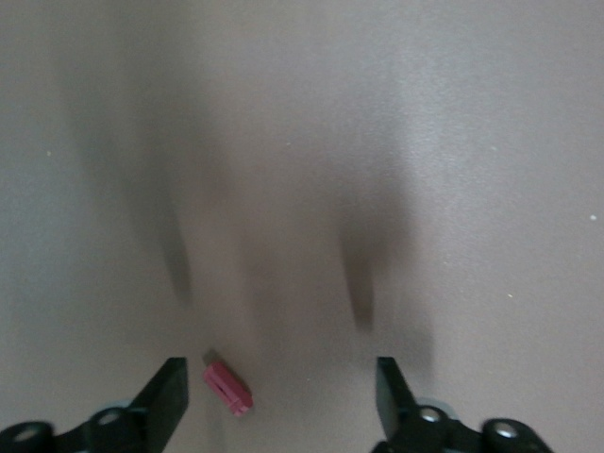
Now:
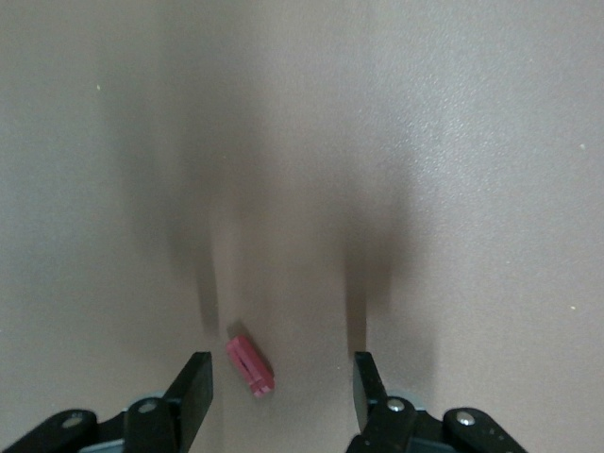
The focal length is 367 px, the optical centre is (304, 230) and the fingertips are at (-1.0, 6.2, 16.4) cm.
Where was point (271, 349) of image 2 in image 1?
[247, 368]
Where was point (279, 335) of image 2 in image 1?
[254, 352]
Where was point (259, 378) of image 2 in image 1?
[236, 400]
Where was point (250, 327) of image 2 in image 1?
[224, 352]
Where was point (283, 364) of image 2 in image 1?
[260, 381]
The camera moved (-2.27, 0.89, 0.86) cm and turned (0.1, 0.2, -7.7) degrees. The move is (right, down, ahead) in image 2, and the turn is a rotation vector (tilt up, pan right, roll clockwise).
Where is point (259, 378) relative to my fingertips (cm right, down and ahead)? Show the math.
Same point in image 1: (236, 400)
Lens distortion: small
With the camera's turn undone = (236, 400) rotated by (-0.1, -0.2, 7.7) degrees = (212, 390)
Disparity in x = 212 - 259 = -47 px
Pixels from centre = 212 - 304 = -92 px
Depth = (focal length × move right - pixels from centre × move ahead) / disparity = (367 × (-2.27) - (-92) × 0.86) / (-47) = (-833.09 - (-79.12)) / (-47) = -753.97 / (-47) = 16.0 cm
Right of the camera = (x - centre x) × depth / focal length = (259 - 304) × 16.0 / 367 = -2.0 cm
Down from the camera = (y - centre y) × depth / focal length = (378 - 230) × 16.0 / 367 = 6.5 cm
From the fingertips = (right, down, depth) - fingertips = (-2.0, 6.5, 16.0) - (-1.0, 6.2, 16.4) = (-1.0, 0.3, -0.4) cm
Would the fingertips close on that exact spot? yes
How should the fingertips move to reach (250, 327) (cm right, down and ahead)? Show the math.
Same point in image 1: (224, 352)
Lens distortion: small
With the camera's turn undone = (224, 352) rotated by (-0.1, -0.2, 7.7) degrees = (207, 341)
Disparity in x = 207 - 250 = -43 px
Pixels from centre = 207 - 304 = -97 px
Depth = (focal length × move right - pixels from centre × move ahead) / disparity = (367 × (-2.27) - (-97) × 0.86) / (-43) = (-833.09 - (-83.42)) / (-43) = -749.67 / (-43) = 17.4 cm
Right of the camera = (x - centre x) × depth / focal length = (250 - 304) × 17.4 / 367 = -2.6 cm
Down from the camera = (y - centre y) × depth / focal length = (327 - 230) × 17.4 / 367 = 4.6 cm
From the fingertips = (right, down, depth) - fingertips = (-2.6, 4.6, 17.4) - (-1.0, 6.2, 16.4) = (-1.6, -1.6, 1.0) cm
Would the fingertips close on that exact spot? maybe
